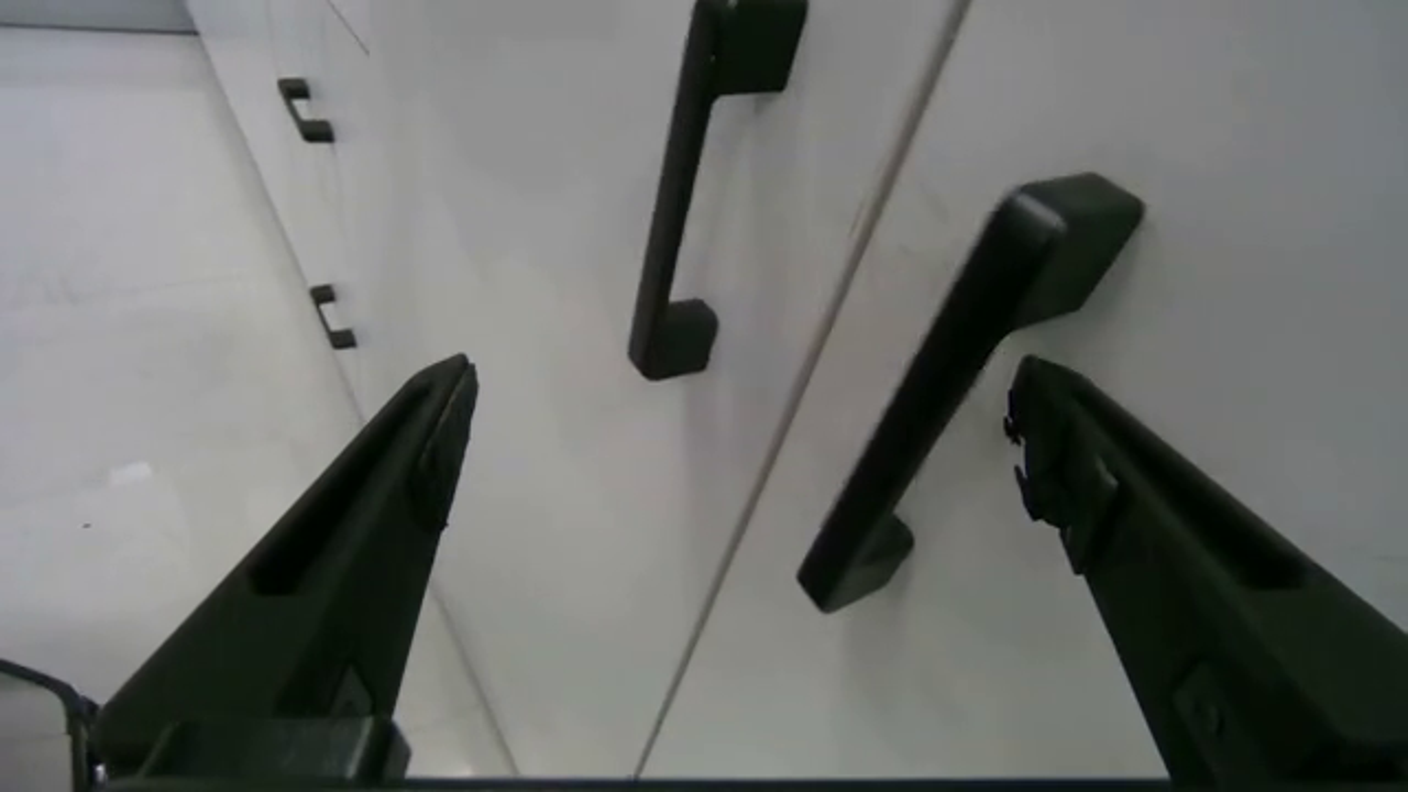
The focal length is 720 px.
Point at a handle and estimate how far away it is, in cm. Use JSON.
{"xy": [1059, 229], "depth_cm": 8.9}
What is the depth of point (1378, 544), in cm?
8.7
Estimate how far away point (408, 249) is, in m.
0.44
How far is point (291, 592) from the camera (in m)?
0.08
